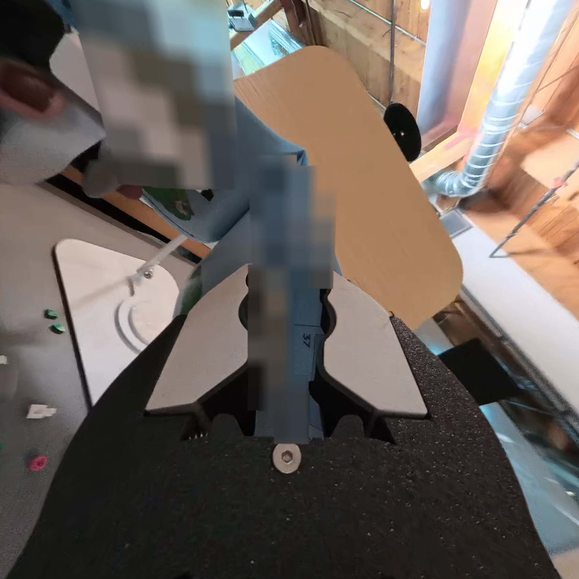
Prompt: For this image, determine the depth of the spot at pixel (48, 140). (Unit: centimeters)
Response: About 8.7 cm.

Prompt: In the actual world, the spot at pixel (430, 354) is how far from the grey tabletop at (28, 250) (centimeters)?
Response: About 33.4 cm.

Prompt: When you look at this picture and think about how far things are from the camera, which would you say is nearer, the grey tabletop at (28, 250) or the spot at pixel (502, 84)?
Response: The grey tabletop at (28, 250).

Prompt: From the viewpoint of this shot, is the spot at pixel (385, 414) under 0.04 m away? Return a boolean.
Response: False

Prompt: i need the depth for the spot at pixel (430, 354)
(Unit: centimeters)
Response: About 7.7 cm.

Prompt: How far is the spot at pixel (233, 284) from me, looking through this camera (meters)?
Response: About 0.110 m.

